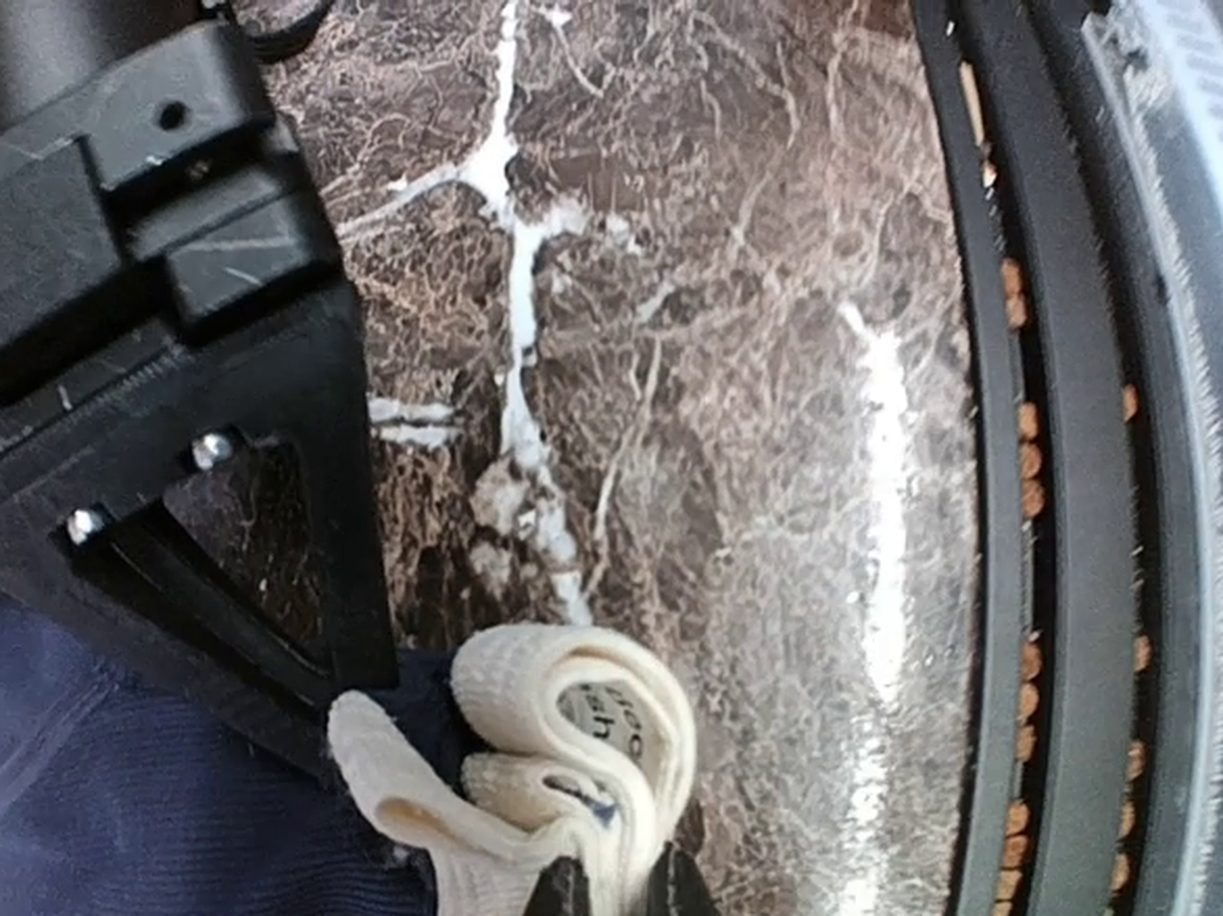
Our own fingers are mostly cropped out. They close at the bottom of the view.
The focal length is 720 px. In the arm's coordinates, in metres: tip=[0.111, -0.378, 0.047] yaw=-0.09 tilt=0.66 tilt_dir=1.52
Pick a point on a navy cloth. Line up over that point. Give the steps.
Navy cloth: pixel (117, 818)
Where the gripper would land: (621, 883)
Gap right in the picture ≈ -0.102 m
Gap up in the picture ≈ -0.003 m
Picture right, in the arm's axes = (cos(yaw), sin(yaw)) = (cos(-0.09), sin(-0.09)) = (0.996, -0.090)
Picture up, in the arm's axes = (-sin(yaw), cos(yaw)) = (0.090, 0.996)
Move = gap right · picture right + gap up · picture up = -0.102 · (0.996, -0.090) + (-0.003) · (0.090, 0.996) = (-0.102, 0.006) m
New position = tip + move = (0.111, -0.378) + (-0.102, 0.006) = (0.009, -0.372) m
Length of the move = √((-0.102)² + 0.006²) = 0.102 m
Lined up to begin with (within 0.02 m)? 0.102 ≥ 0.02, so no
